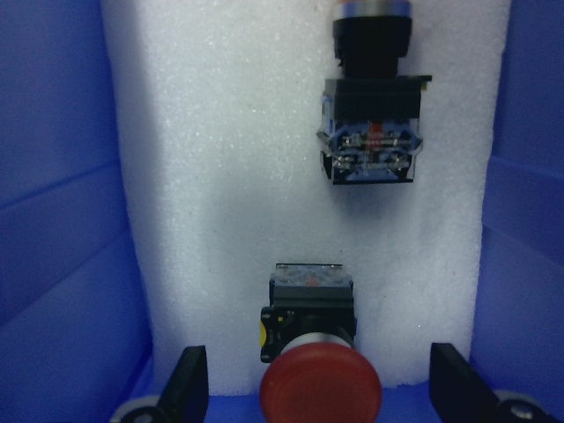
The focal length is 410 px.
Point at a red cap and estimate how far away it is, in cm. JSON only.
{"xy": [320, 382], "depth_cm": 12.4}
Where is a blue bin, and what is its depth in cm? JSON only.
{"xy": [75, 334], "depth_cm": 14.8}
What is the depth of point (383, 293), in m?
0.202
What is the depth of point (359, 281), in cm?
20.0
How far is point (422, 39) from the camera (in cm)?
17.4
